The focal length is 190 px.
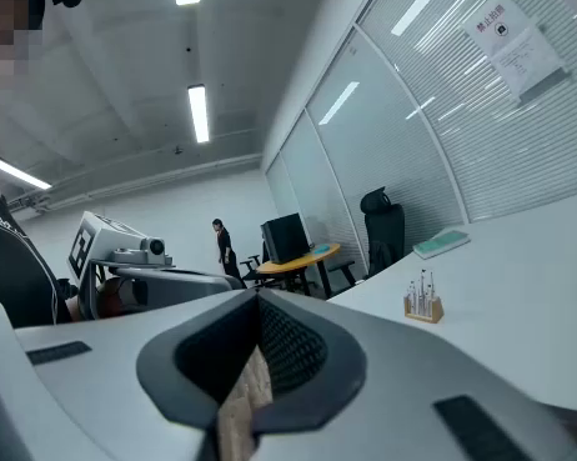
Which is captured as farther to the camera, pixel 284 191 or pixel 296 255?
pixel 284 191

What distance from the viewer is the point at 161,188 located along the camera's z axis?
3.650 m

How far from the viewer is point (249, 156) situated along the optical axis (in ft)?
12.430

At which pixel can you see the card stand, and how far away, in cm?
[424, 300], 46.7 cm

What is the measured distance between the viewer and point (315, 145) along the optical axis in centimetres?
220.9

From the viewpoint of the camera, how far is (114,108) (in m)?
1.927

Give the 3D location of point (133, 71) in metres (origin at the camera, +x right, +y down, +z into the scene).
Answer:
(-2.141, -2.163, 1.521)

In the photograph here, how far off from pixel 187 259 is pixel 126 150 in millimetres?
2879

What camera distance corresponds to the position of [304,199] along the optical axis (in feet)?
9.700

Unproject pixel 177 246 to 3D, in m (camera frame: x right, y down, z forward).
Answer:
(-2.378, 0.415, 3.713)

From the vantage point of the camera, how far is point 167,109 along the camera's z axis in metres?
2.505

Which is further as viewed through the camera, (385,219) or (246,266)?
(246,266)

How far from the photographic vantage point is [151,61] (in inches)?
60.04

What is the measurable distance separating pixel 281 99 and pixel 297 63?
0.691 metres

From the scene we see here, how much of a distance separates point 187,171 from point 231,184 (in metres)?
1.050

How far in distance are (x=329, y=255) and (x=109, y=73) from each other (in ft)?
12.276

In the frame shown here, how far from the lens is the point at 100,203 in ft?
10.363

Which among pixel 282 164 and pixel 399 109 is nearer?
pixel 399 109
